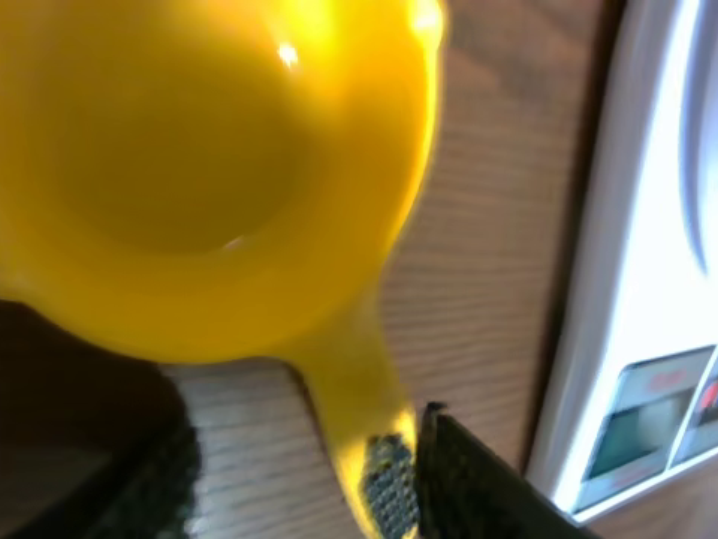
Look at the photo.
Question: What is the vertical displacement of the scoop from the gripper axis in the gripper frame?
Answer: Up: 2.2 inches.

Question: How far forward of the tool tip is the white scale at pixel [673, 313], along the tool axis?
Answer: 2.3 inches.

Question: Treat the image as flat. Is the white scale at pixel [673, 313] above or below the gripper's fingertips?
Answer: Above.

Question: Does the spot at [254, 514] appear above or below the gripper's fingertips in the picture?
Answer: Below.

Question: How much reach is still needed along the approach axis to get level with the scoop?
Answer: 0.5 inches.

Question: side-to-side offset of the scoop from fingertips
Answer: Left: 0.8 inches.

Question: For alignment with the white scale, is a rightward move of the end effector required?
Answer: Yes.

